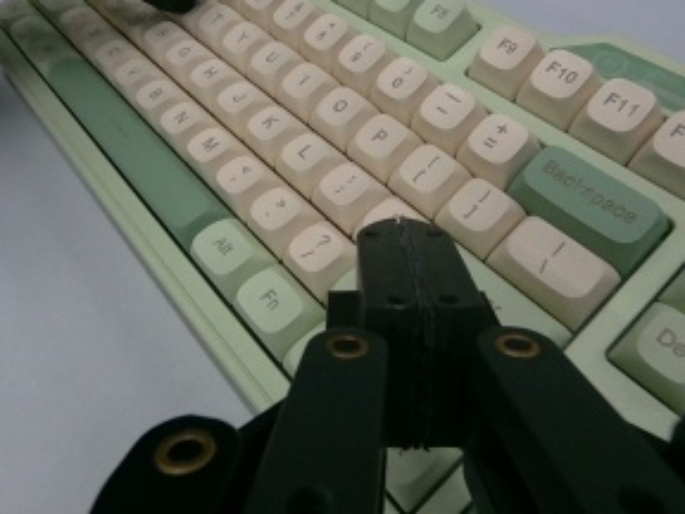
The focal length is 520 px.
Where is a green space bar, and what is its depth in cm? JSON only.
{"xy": [189, 208], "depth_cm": 15.8}
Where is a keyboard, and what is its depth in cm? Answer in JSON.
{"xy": [281, 115], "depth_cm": 17.0}
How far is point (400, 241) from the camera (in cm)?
9.8
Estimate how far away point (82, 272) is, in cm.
18.8
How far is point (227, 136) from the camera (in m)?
0.171
